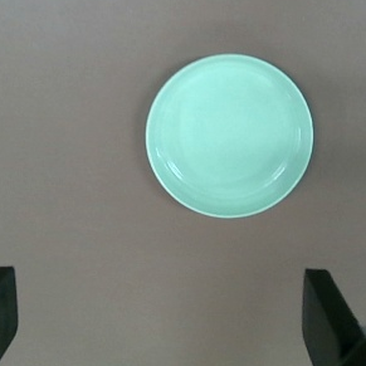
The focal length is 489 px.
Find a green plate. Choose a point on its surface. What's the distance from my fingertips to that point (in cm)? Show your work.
Where the fingertips would meet: pixel (159, 296), depth ≈ 16.4 cm
Green plate: pixel (230, 135), depth ≈ 60.5 cm
Forward = object depth - fingertip depth = 60.5 - 16.4 = 44.1 cm
Right of the fingertips ≈ 6.1 cm
Down from the fingertips ≈ -3.4 cm
Straight-line distance = sqrt(forward^2 + right^2 + down^2) = sqrt(44.1^2 + 6.1^2 + (-3.4)^2) = 44.6 cm
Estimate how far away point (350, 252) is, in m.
0.634
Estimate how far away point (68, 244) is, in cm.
63.4
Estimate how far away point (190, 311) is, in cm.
64.9
